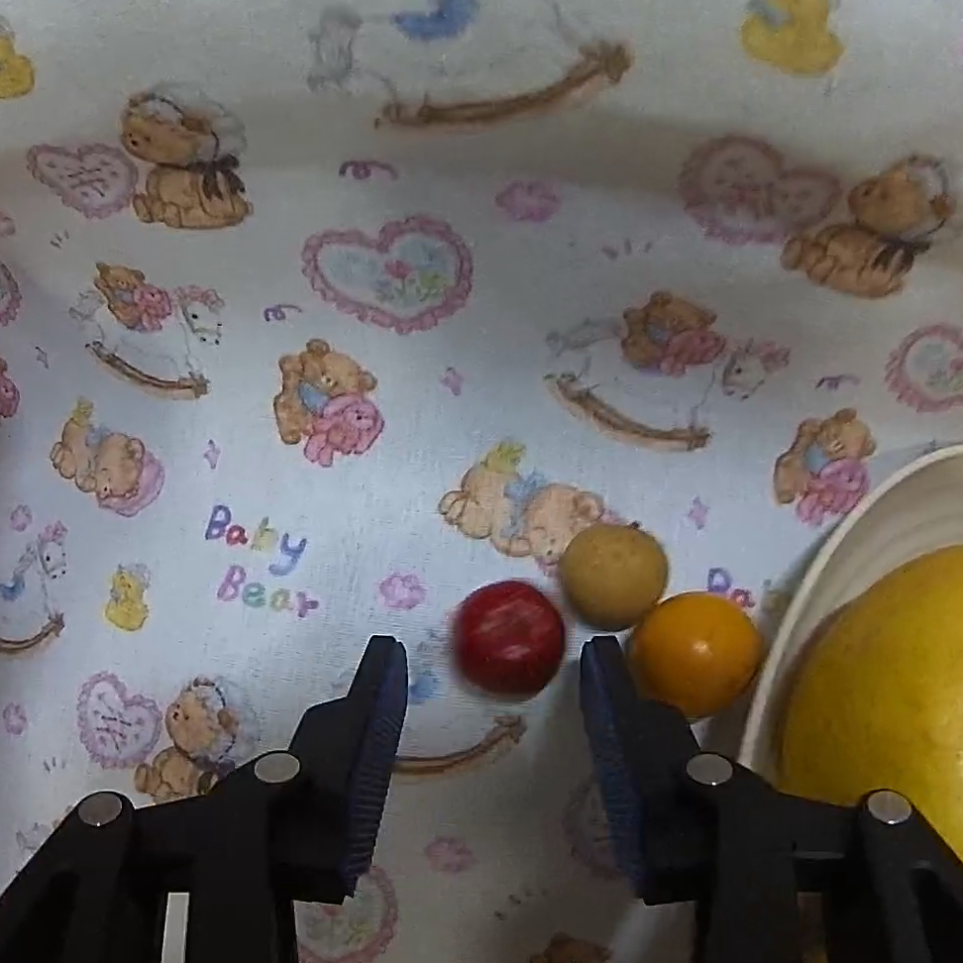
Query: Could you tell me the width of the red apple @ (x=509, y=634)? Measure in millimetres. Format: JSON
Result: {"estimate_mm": 22}
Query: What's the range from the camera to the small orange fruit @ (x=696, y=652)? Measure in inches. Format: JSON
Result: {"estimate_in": 4.4}
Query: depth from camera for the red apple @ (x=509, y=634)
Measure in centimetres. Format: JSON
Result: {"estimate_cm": 11.5}
